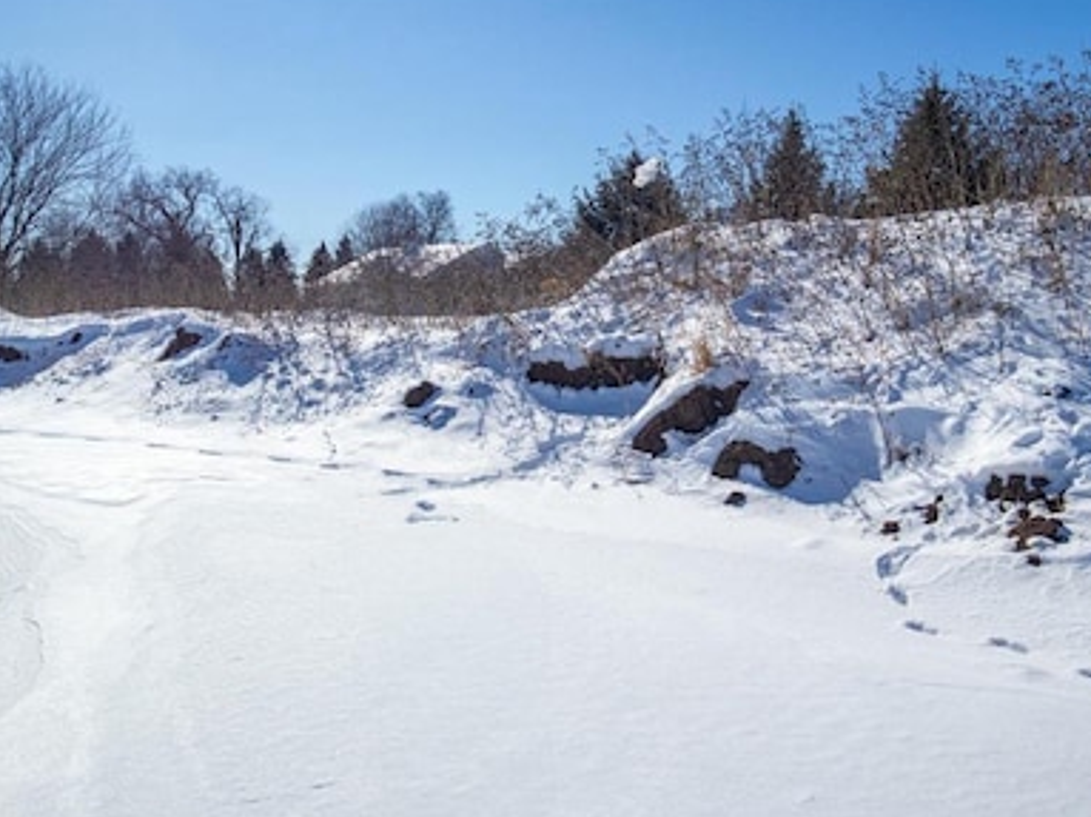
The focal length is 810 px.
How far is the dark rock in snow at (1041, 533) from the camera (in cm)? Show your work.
Endpoints: (1006, 535), (1064, 521)
Actual size: about 26.9 cm
Size in pixels = sqrt((1064 - 1006)^2 + (535 - 521)^2) = 60 px
Distance from the camera = focal length * actual size / size in pixels = 810 * 26.9 / 60 = 363.1 cm
